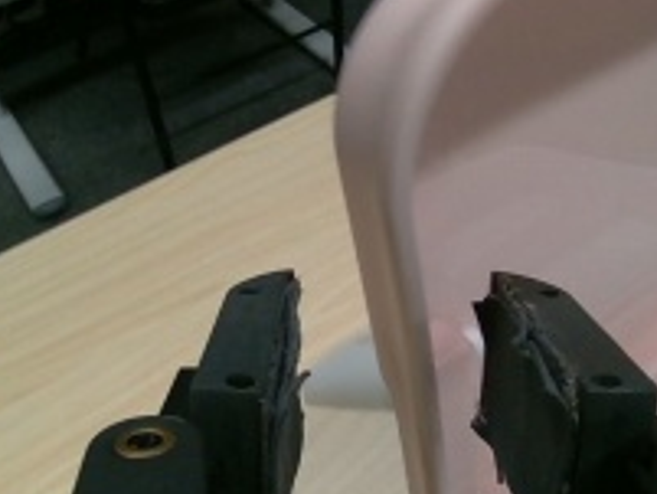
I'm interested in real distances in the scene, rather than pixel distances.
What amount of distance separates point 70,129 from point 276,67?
51.1 cm

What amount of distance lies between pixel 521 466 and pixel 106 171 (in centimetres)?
154.8

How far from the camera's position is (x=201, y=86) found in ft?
5.731

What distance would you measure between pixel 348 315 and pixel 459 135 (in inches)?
10.79

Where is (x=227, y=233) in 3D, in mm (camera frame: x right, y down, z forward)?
(-65, -8, 462)

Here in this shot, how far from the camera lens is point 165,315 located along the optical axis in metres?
0.417

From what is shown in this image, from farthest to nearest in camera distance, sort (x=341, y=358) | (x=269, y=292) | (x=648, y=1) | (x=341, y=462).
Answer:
(x=341, y=358), (x=341, y=462), (x=648, y=1), (x=269, y=292)

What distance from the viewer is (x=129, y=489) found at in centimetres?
6.2

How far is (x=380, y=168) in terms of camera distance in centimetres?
11.5

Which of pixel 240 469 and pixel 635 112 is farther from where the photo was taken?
pixel 635 112

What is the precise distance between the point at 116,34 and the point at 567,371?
2.031 meters

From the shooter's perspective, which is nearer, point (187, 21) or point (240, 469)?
point (240, 469)

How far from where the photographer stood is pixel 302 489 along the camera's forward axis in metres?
0.335

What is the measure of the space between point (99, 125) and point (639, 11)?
163.4 centimetres

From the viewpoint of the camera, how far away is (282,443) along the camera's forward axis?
0.079 metres

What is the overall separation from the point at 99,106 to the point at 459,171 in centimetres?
169.9

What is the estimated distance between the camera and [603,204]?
0.605 ft

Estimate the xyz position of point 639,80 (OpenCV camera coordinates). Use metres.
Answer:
(0.075, -0.040, 0.173)

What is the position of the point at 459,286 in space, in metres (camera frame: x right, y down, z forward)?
(0.030, 0.009, 0.164)

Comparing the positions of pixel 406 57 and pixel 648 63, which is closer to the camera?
pixel 406 57

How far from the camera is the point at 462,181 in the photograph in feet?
0.494

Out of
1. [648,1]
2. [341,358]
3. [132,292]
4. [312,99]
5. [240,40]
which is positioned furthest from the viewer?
[240,40]

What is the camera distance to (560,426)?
7.8 cm
